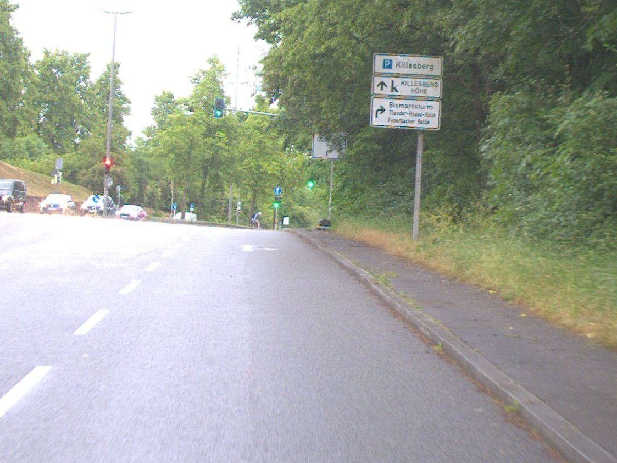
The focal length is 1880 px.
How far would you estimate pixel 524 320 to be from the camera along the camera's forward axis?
60.4ft

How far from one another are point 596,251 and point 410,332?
126 inches

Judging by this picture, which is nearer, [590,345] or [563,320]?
[590,345]

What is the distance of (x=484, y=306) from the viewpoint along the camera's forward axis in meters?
20.1

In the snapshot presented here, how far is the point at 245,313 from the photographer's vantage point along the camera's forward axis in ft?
65.2

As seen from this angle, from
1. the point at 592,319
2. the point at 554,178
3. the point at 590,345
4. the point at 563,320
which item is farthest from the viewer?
the point at 554,178

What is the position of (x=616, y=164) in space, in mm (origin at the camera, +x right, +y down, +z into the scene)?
(3742, -803, 22893)

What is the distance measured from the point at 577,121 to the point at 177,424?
43.6 ft

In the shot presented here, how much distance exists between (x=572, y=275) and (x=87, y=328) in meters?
5.49

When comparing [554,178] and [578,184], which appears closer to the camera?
[578,184]

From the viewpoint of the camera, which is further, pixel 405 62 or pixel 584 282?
pixel 405 62

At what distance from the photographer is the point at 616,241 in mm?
22423

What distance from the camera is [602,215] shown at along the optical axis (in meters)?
23.3

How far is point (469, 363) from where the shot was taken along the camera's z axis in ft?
49.4

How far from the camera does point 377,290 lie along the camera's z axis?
2443cm

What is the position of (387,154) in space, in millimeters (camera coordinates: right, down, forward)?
(2519, -2437, 60149)

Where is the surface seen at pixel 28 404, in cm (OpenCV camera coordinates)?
(-180, 110, 1212)

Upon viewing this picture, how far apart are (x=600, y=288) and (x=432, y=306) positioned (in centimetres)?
250

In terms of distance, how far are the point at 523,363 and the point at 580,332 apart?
2.92 meters

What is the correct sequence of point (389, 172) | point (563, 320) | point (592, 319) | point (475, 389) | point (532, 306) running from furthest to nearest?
point (389, 172) → point (532, 306) → point (563, 320) → point (592, 319) → point (475, 389)

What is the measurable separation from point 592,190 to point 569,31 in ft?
15.3

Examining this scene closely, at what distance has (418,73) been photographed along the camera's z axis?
4018 centimetres

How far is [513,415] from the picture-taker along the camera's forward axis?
38.5 feet
